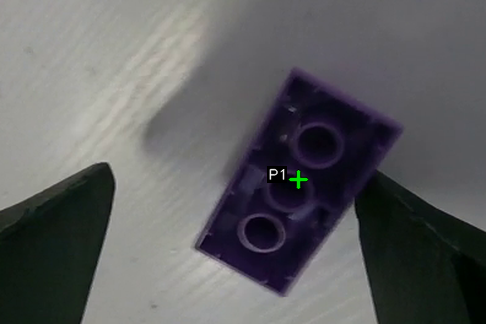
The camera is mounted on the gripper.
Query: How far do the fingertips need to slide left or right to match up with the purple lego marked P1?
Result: 0.8 inches to the right.
